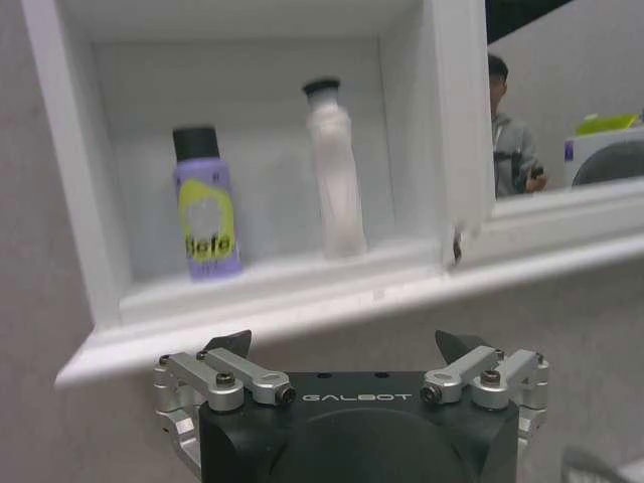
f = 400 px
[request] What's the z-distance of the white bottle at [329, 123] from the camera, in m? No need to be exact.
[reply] 0.32 meters
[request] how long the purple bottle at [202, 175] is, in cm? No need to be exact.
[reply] 12 centimeters
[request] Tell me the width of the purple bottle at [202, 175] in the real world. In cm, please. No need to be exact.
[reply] 4 centimeters
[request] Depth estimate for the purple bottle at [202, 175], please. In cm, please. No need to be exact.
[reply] 30 centimeters
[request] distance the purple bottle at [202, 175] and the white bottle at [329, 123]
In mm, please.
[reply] 108 millimeters
